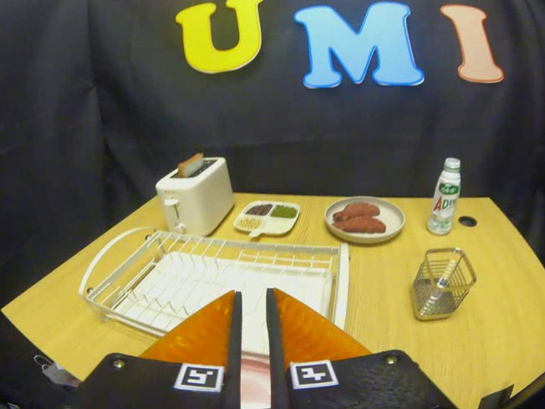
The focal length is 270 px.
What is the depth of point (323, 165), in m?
0.82
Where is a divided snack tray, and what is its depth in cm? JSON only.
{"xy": [267, 217], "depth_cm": 71.9}
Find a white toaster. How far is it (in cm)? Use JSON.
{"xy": [195, 199], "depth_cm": 62.0}
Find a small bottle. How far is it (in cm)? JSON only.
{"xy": [445, 197], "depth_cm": 49.1}
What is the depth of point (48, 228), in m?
0.82
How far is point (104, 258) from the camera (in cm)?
60.6
